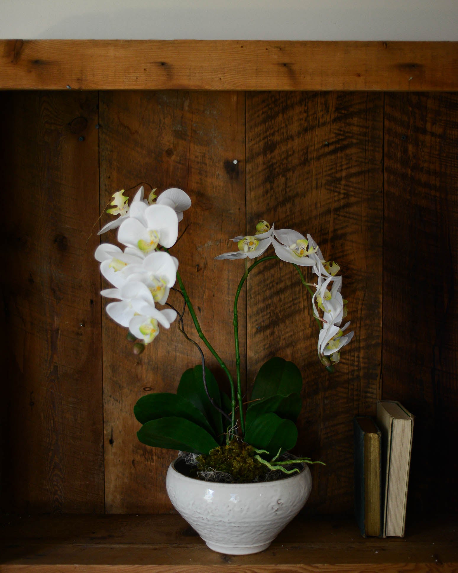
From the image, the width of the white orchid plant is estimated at 38 cm.
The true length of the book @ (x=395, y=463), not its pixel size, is 21 cm.
